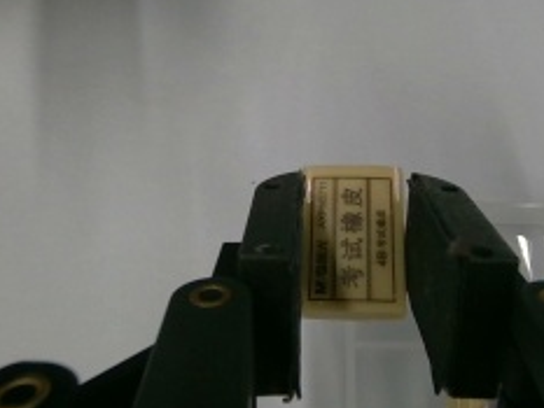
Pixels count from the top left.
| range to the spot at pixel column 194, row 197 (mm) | 178 |
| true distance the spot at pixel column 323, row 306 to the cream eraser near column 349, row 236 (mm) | 13 |
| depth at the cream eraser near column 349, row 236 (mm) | 91 |
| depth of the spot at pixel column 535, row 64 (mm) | 187 |
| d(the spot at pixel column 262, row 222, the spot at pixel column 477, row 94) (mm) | 138 |
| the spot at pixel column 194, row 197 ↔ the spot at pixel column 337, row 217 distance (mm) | 94 |
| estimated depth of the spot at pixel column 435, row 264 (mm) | 75 |
